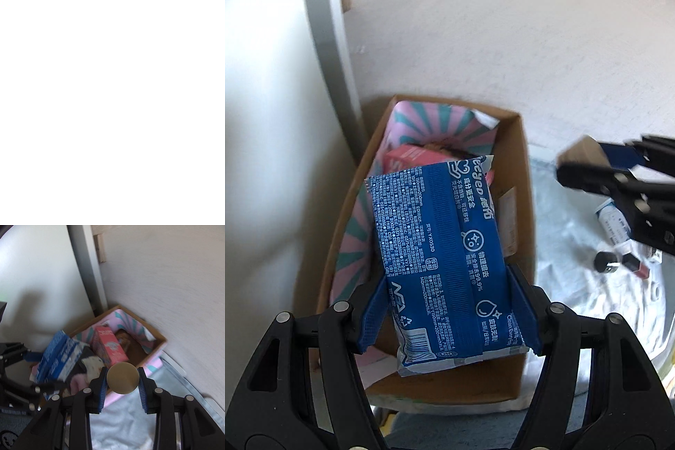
(1) Find the depth of the spot at pixel x=89, y=259.
Solution: 20.9 centimetres
(2) At what distance from the camera does the spot at pixel x=169, y=345 appear?
Solution: 23.2 centimetres
(3) how far between the spot at pixel x=130, y=291 and the pink carton at x=110, y=346
Solution: 14.1 centimetres
(4) The tan round-ended cylinder at x=123, y=378 vs the pink carton at x=110, y=346, which is nearer the lens?
Solution: the tan round-ended cylinder
(5) Give the depth of the spot at pixel x=138, y=274 relative to the camera.
Solution: 18.8 centimetres
